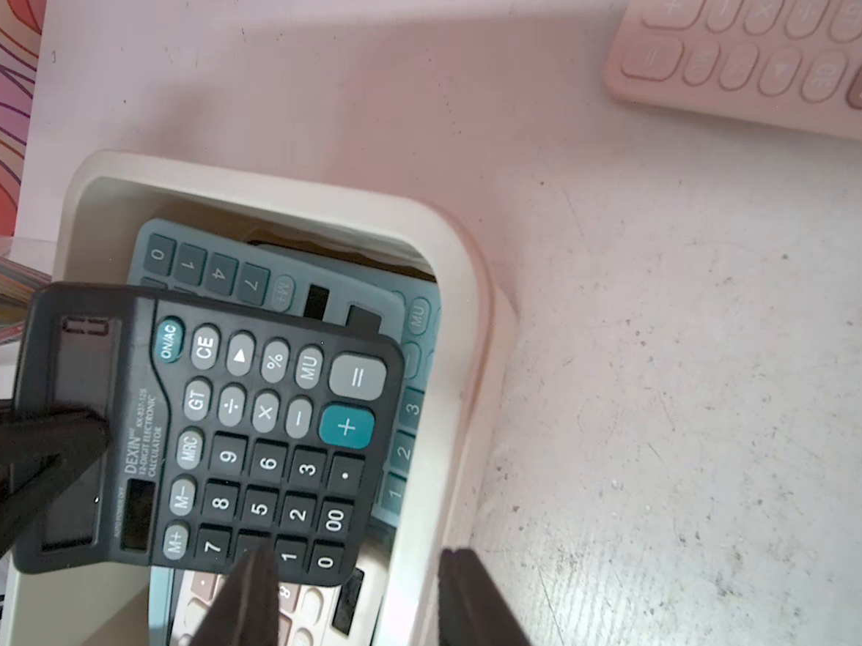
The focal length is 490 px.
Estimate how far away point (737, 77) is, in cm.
20.4
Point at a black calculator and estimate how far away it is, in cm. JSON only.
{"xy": [246, 403], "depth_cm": 20.7}
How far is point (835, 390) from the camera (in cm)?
20.2
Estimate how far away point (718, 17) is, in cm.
21.0
